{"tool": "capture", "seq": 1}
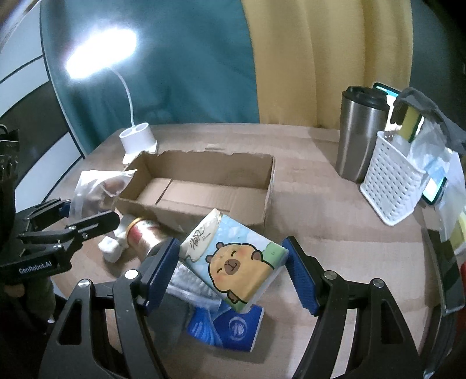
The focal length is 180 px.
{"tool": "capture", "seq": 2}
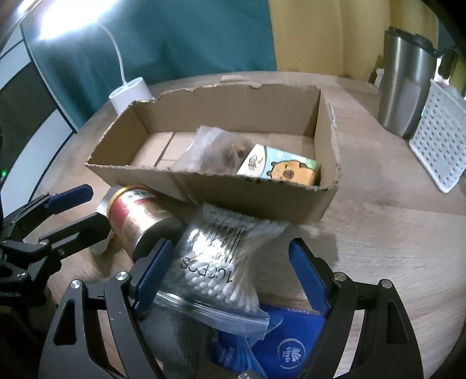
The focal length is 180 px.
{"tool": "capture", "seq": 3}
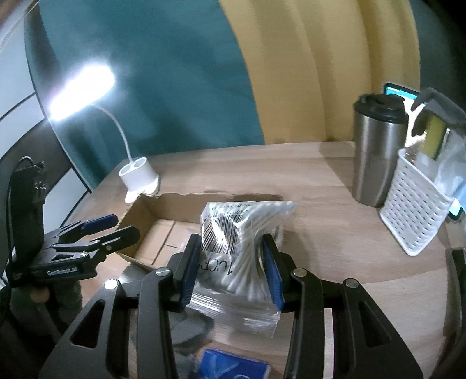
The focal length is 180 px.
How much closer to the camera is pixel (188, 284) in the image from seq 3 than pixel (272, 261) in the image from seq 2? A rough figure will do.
5 cm
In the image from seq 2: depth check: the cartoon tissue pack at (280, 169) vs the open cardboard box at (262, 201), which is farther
the cartoon tissue pack
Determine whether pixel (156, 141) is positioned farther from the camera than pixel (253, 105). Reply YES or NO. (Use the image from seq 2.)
YES
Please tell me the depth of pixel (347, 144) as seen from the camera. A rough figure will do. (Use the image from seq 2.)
18 cm
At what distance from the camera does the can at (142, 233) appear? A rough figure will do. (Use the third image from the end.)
20 cm
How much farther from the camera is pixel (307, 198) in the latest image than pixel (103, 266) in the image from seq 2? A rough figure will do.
13 cm
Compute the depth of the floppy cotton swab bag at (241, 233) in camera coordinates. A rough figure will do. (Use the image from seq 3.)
10 cm
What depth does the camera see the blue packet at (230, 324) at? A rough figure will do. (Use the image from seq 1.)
15 cm
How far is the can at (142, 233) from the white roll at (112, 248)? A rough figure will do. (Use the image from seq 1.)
8 cm
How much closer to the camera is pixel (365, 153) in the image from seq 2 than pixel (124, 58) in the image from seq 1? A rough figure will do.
21 cm
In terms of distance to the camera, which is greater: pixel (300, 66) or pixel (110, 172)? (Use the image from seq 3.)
pixel (110, 172)
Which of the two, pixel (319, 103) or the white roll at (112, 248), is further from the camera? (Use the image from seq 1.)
pixel (319, 103)
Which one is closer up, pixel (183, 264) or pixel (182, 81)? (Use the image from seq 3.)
pixel (183, 264)
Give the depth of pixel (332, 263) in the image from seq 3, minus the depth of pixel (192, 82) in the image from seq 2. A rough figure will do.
-20 cm
